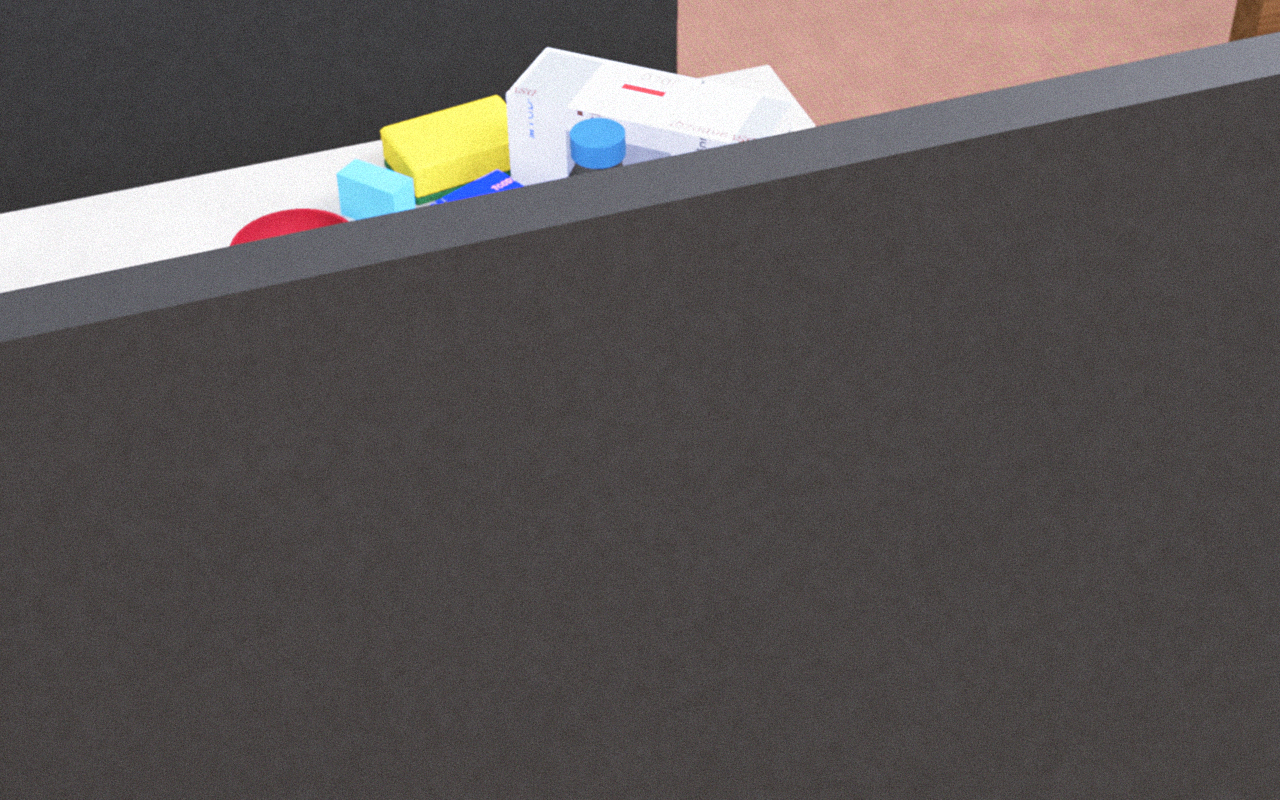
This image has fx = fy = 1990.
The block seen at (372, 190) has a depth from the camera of 1.33m.
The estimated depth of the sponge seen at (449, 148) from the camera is 1.37m.
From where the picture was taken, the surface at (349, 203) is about 1.36m away.
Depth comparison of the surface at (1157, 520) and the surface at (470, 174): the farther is the surface at (470, 174).
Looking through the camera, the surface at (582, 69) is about 1.31m away.
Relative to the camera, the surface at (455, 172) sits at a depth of 1.37m.
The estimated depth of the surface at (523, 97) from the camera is 1.29m.
